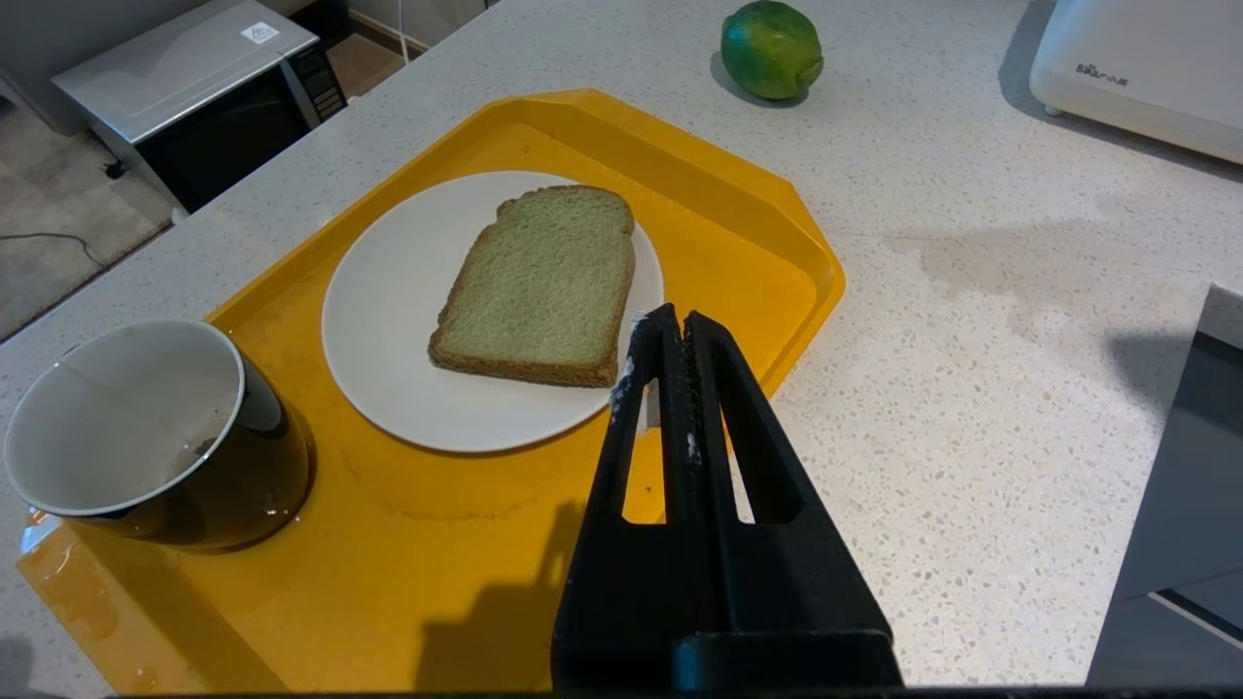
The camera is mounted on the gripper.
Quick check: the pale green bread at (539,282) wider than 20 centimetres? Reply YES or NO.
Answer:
NO.
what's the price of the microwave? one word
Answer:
Unknown
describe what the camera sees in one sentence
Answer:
A black gripper is over a yellow tray holding a slice of bread on a white plate and a dark mug, with a green fruit and a white appliance on the speckled counter behind.
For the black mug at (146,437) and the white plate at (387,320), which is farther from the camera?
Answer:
The white plate.
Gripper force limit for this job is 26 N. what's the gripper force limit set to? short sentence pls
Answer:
The gripper force limit is 26 N.
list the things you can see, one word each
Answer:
Bread, plate, tray, mug, fruit, counter, microwave, gripper
